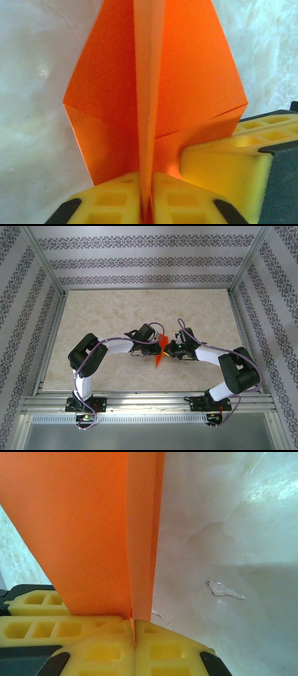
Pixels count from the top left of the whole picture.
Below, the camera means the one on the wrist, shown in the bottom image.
Input: Must the jaws be moved left so they line up with the paper plane at (80, 515)?
Output: Yes.
Input: Report the paper plane at (80, 515)'s offset above or below the gripper's aim line in the end effector's frame. I need it in mm.
Output: 52 millimeters up.
Input: Along the direction of approach, how far does the paper plane at (80, 515) lie ahead of the tips in mm?
Output: About 8 millimeters.
